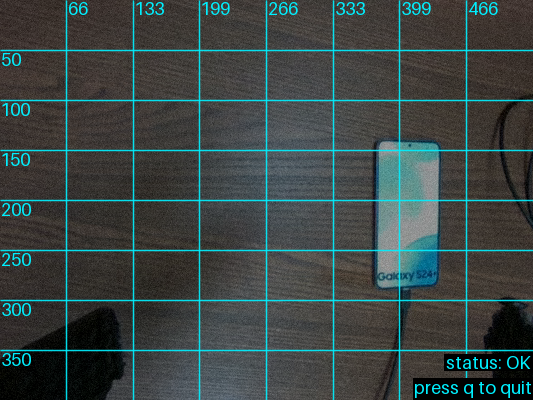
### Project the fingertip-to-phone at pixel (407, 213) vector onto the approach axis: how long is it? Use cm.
27.0 cm

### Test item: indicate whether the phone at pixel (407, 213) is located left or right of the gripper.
Right

